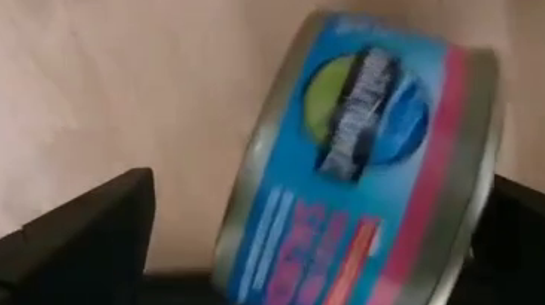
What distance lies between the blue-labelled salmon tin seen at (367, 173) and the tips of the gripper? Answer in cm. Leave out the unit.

2.6

